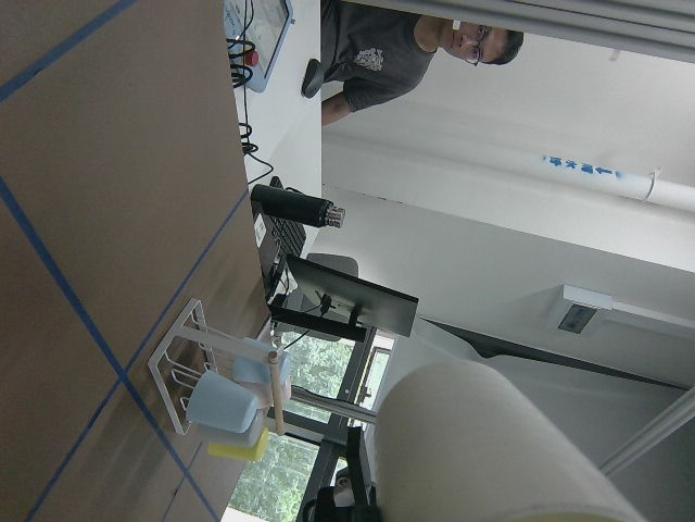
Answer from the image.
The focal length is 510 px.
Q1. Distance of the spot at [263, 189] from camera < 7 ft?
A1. Yes.

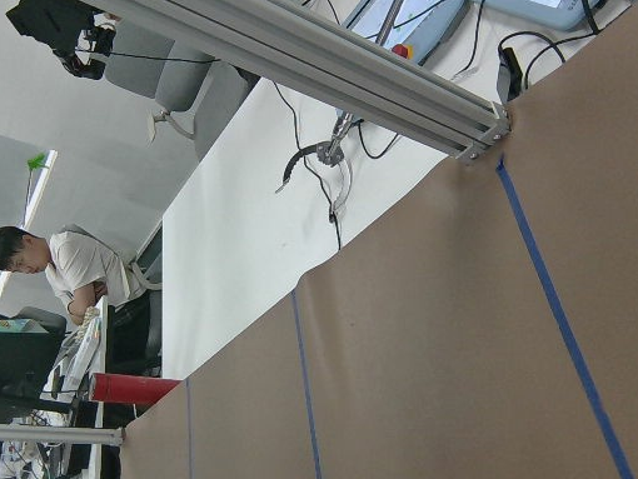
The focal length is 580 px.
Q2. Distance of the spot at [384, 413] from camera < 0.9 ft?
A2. No.

